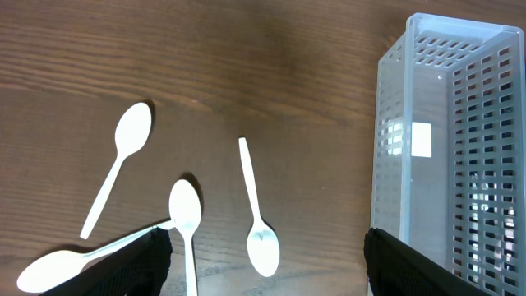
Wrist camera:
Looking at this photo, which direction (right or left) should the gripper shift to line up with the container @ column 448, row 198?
right
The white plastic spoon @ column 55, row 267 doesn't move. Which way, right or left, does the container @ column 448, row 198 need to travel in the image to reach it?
left
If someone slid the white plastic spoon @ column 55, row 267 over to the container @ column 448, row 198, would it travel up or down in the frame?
up
